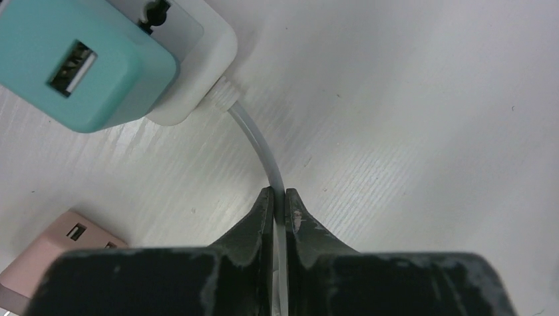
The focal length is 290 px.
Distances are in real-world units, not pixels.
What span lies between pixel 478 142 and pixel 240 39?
0.504 ft

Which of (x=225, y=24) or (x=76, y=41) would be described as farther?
(x=225, y=24)

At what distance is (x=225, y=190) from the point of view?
16.1cm

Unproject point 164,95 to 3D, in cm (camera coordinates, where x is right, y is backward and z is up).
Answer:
(-4.4, -11.0, 2.4)

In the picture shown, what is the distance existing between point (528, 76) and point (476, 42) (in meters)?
0.043

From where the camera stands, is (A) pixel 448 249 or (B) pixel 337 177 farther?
(A) pixel 448 249

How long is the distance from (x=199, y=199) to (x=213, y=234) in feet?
0.079

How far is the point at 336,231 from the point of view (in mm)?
181

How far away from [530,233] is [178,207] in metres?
0.246

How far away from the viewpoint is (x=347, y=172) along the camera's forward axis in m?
0.168

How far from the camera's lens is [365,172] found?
0.170m

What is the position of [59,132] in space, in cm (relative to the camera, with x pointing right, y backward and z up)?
(-10.6, -13.9, 1.2)

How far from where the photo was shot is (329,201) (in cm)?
17.3

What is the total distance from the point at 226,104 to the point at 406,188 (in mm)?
122

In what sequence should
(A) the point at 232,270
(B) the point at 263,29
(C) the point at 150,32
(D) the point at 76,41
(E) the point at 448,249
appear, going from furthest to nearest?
1. (E) the point at 448,249
2. (B) the point at 263,29
3. (C) the point at 150,32
4. (D) the point at 76,41
5. (A) the point at 232,270

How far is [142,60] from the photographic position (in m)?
0.072

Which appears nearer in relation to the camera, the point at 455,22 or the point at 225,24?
the point at 225,24

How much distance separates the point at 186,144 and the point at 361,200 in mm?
108

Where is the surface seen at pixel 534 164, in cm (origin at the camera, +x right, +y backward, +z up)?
(16.9, -18.6, -0.4)

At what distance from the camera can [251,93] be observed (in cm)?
14.6

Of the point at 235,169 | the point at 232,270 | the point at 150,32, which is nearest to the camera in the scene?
the point at 232,270

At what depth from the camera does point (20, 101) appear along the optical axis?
0.434 ft

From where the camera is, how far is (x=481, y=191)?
187 mm
